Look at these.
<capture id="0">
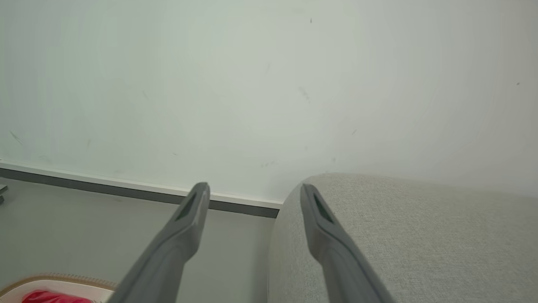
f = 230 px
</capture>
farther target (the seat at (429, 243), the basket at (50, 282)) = The basket.
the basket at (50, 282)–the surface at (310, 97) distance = 27 in.
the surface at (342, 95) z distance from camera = 24 in.
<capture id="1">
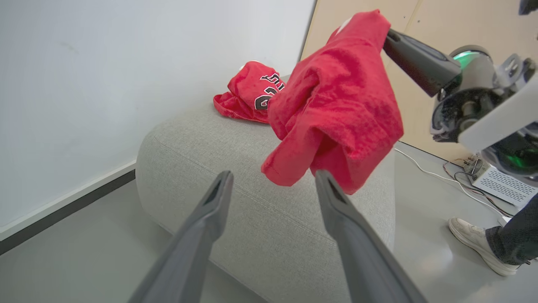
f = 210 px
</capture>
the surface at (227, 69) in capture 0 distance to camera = 24 in.
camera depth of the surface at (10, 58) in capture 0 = 23 in.
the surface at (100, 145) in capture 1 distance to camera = 22 in.
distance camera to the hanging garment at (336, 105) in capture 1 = 6 in.
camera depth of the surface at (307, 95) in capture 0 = 24 in.
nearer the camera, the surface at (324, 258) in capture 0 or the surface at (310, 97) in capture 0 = The surface at (324, 258) in capture 0.
